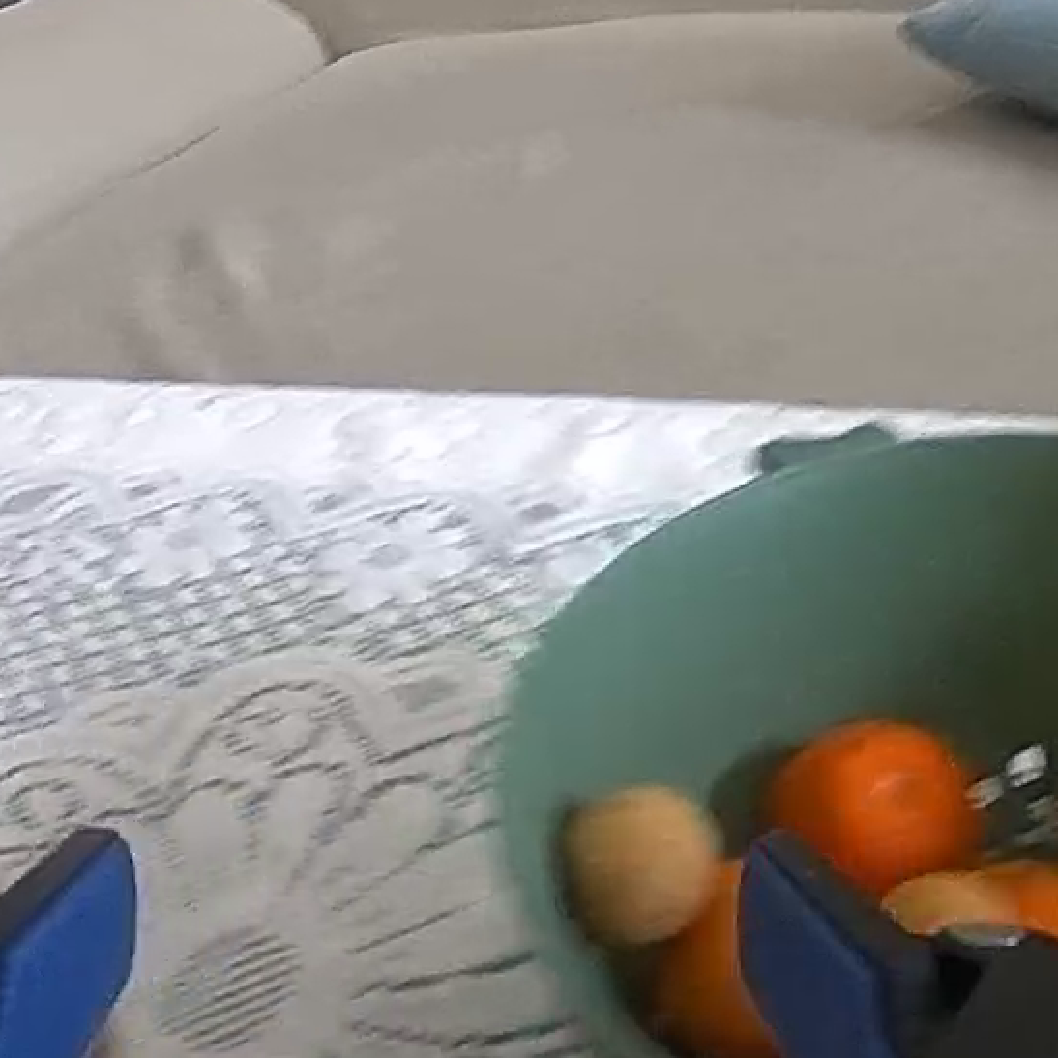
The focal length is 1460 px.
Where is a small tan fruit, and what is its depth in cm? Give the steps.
Pixel: (643, 857)
Opposite edges: (627, 788), (661, 945)
Size in pixels = sqrt((661 - 627)^2 + (945 - 788)^2) = 161 px
Physical size: about 2.8 cm
Distance = focal length * physical size / size in pixels = 1460 * 2.8 / 161 = 25.4 cm
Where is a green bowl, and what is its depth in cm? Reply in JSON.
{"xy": [850, 567], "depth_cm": 30.0}
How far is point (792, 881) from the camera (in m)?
0.120
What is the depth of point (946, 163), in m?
0.664
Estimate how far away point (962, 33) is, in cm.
67.6
